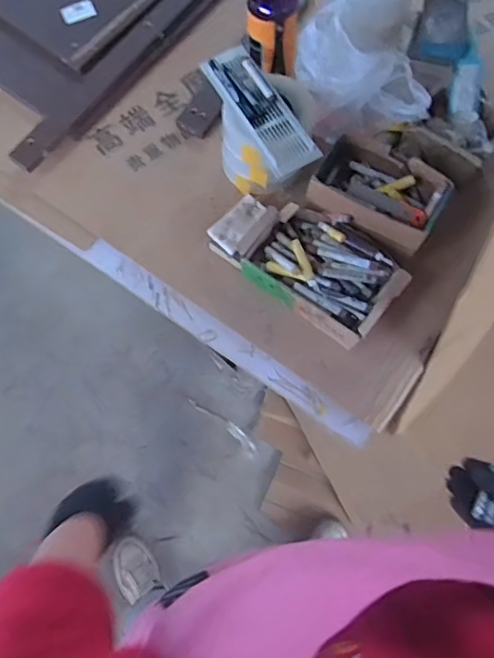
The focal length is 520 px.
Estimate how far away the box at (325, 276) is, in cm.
81.5
